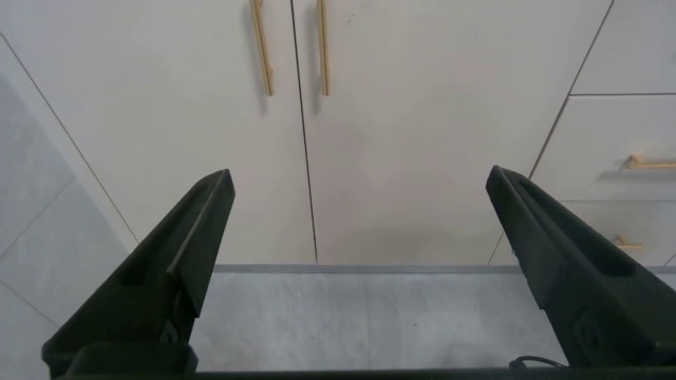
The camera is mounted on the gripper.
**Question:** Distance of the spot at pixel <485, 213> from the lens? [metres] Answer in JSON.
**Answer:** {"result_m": 0.698}

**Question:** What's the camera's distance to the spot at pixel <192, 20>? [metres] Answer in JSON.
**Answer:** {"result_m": 0.457}

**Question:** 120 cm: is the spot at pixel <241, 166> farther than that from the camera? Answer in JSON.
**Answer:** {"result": false}

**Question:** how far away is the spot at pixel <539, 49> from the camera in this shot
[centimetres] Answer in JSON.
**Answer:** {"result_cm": 47.4}

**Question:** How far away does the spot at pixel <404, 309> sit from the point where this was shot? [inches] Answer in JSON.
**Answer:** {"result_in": 33.3}

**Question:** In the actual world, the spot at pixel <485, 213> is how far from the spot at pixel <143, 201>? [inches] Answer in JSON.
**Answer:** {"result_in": 27.3}

